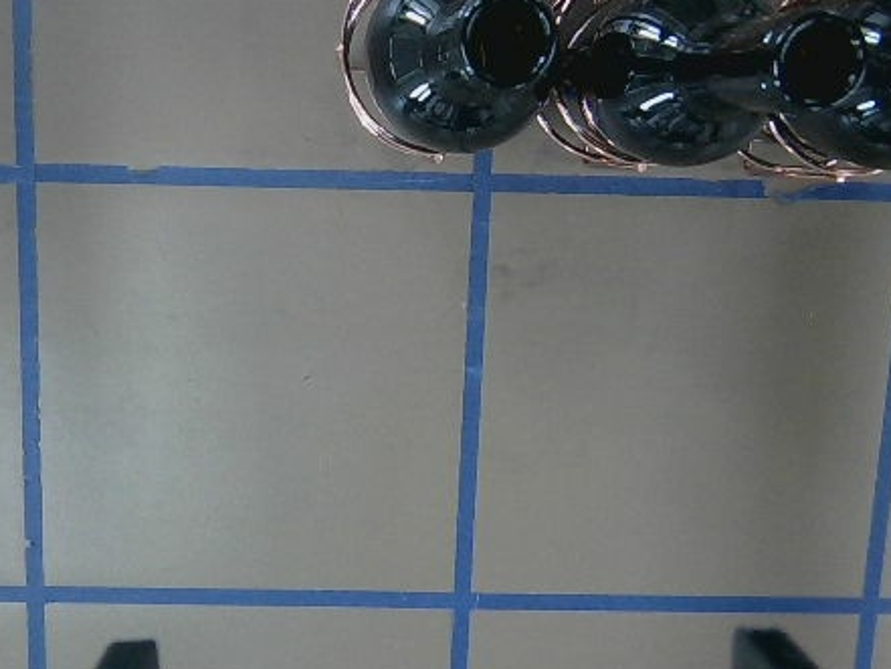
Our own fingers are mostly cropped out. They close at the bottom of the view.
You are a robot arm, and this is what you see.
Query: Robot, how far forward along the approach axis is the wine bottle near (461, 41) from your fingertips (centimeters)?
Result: roughly 9.6 centimeters
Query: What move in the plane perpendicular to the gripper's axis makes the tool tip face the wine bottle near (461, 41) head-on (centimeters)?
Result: right by 1.2 centimeters; up by 12.1 centimeters
